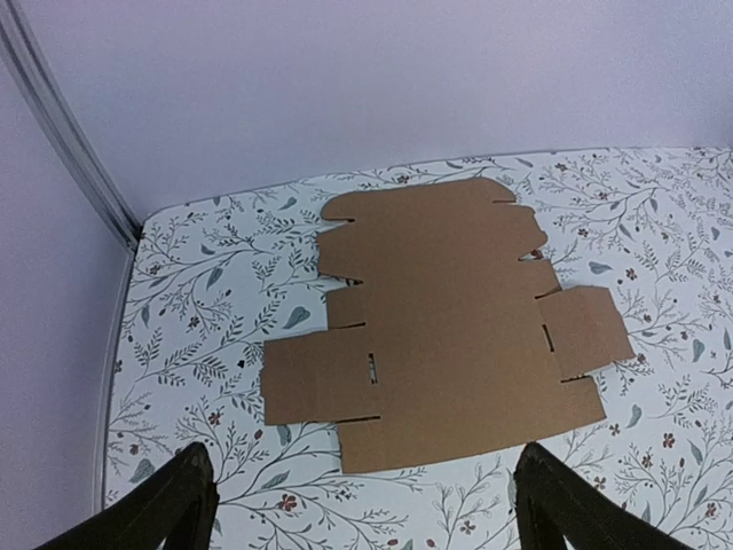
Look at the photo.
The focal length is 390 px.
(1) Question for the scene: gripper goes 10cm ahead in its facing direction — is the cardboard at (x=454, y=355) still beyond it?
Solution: Yes.
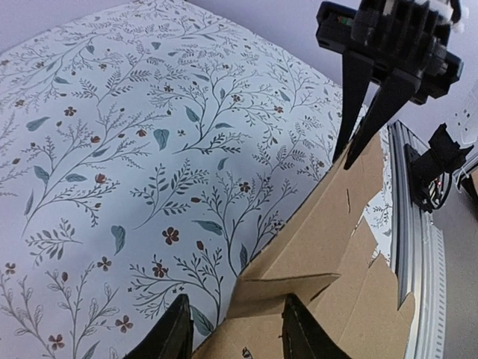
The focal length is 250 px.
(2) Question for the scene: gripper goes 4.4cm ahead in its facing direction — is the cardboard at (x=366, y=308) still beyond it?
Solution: Yes.
